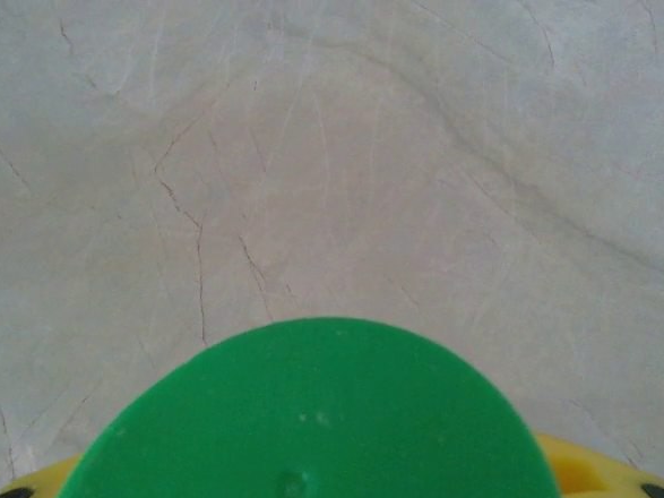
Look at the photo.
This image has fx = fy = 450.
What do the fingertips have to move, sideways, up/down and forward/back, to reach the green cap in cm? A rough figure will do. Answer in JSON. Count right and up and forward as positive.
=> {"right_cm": 0, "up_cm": 3, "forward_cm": -3}
